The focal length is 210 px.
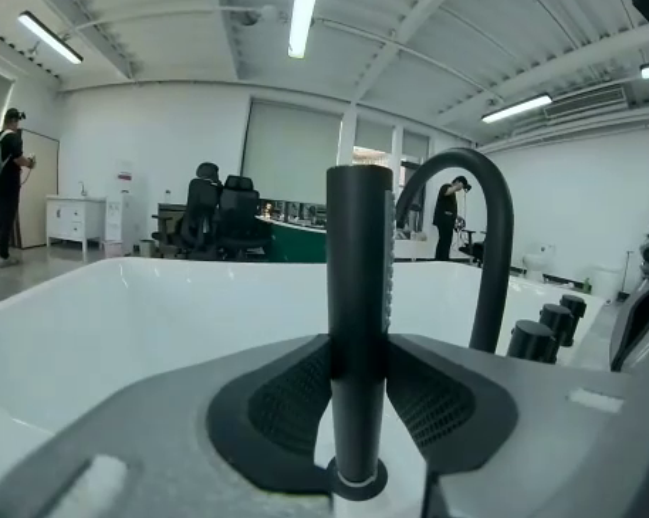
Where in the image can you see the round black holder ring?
(360,484)

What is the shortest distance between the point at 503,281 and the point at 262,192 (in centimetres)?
340.3

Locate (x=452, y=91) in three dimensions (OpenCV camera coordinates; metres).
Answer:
(1.862, -2.484, 2.255)

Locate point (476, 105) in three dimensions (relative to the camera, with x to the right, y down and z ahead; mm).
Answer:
(2274, -2306, 2251)

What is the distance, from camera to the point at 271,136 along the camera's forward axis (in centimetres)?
298.0

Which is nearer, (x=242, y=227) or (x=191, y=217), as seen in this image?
(x=191, y=217)

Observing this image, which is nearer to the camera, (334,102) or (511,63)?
(511,63)

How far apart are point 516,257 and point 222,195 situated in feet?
15.74

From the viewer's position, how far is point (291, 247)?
2.61 meters

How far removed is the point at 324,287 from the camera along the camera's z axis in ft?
2.42

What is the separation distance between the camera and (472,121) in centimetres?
282.3

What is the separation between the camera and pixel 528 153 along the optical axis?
8.339 feet

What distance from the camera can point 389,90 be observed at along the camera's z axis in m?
2.62

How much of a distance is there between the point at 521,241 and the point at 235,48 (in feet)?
17.76

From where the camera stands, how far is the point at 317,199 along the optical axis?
337.3 centimetres

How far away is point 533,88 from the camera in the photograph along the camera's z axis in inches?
58.22

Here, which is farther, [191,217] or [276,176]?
[276,176]

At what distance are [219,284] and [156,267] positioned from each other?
22.0 cm
